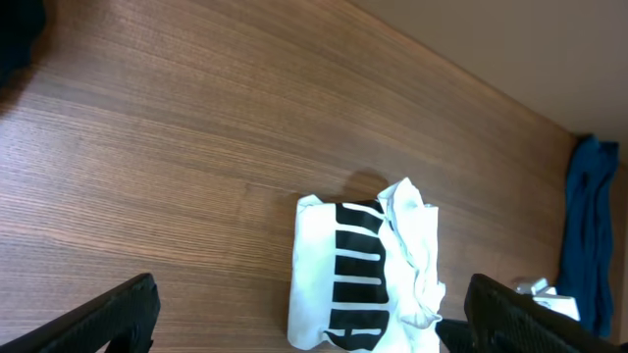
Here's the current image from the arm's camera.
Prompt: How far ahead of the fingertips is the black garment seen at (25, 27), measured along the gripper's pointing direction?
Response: ~23.1 centimetres.

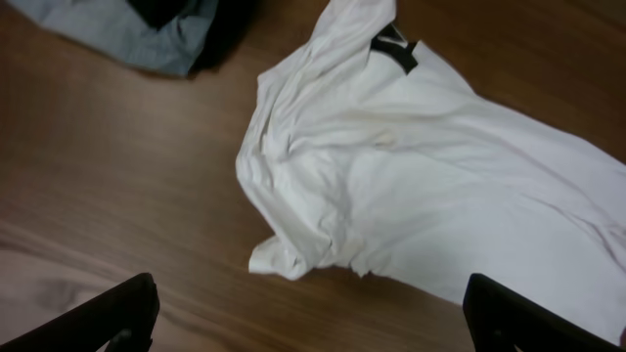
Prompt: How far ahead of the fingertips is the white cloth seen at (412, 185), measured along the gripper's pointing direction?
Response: ~32.2 centimetres.

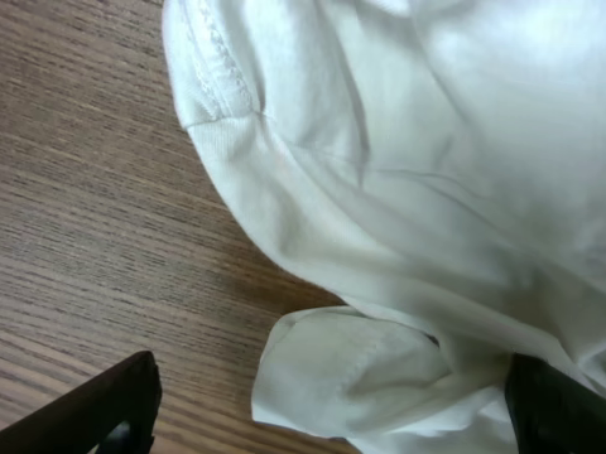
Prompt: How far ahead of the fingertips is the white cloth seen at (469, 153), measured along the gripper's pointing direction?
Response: ~3.2 centimetres.

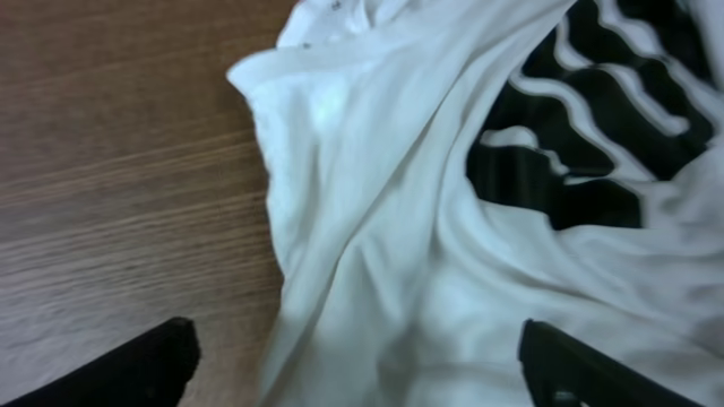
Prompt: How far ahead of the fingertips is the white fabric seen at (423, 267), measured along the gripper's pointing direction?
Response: ~3.9 centimetres.

